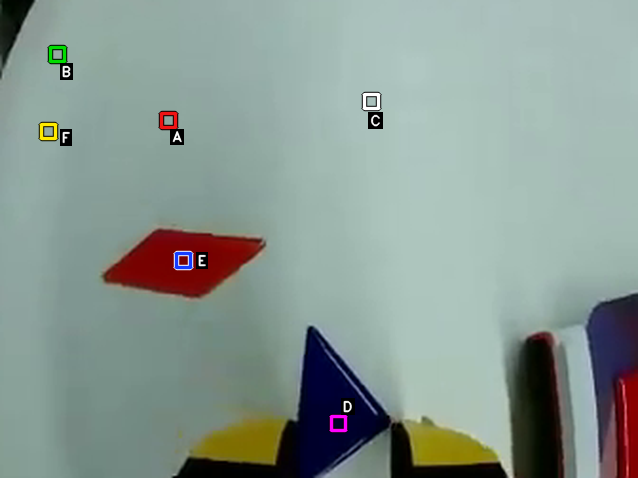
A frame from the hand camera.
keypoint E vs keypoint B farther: keypoint B
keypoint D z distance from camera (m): 0.12
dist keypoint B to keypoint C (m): 0.18
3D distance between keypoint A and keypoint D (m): 0.14
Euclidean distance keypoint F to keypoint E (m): 0.11
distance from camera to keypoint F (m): 0.16
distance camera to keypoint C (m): 0.15
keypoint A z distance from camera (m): 0.16
